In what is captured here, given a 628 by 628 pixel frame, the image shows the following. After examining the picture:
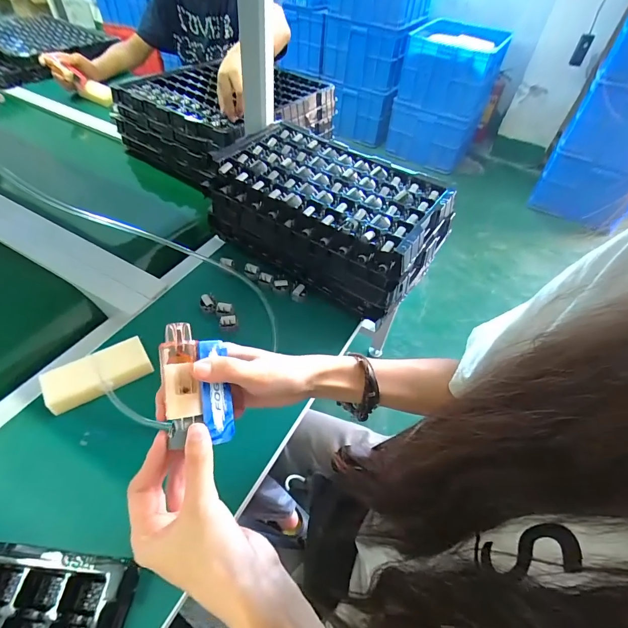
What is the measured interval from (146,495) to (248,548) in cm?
8.1

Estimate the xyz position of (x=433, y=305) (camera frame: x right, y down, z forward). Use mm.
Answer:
(529, -37, 1632)

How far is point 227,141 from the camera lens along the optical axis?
722mm

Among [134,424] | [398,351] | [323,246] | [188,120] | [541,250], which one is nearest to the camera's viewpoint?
[134,424]

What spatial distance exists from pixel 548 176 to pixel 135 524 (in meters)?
2.232

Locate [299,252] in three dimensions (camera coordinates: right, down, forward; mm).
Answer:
(-22, -94, 566)

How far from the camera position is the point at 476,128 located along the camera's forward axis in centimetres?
211.4

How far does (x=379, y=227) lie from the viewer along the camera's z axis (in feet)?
1.673

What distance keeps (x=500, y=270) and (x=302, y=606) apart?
1.803 m

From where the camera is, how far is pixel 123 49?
1199mm

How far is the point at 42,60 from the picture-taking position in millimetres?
948

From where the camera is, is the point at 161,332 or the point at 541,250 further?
the point at 541,250

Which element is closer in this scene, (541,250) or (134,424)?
(134,424)

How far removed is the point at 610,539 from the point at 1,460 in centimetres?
55.2

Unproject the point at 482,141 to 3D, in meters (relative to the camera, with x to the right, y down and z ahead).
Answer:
(0.987, -1.010, 2.161)

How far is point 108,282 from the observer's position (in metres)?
0.597

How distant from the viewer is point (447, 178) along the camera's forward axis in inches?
87.79

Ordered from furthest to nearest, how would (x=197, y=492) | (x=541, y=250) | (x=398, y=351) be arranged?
(x=541, y=250) > (x=398, y=351) > (x=197, y=492)

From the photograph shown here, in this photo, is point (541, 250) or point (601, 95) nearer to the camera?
point (601, 95)

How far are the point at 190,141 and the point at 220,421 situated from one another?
2.178 ft

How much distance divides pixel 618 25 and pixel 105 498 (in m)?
2.452

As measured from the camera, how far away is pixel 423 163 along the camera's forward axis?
2158mm

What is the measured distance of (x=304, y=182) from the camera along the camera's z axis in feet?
1.864
